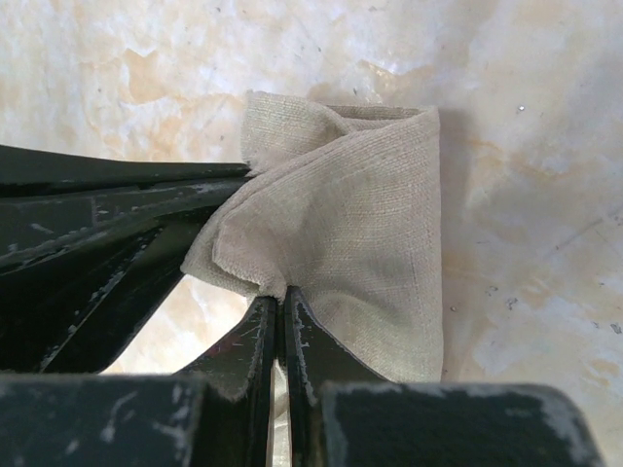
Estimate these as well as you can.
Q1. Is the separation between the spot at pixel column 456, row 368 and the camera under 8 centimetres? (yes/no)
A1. No.

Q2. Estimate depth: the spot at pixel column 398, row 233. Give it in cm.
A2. 13.4

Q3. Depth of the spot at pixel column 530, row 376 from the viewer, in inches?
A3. 5.6

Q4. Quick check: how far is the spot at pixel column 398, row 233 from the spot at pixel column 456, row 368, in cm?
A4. 6.0

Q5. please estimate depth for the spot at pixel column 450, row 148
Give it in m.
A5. 0.143

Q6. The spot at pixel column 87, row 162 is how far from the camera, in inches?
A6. 4.0

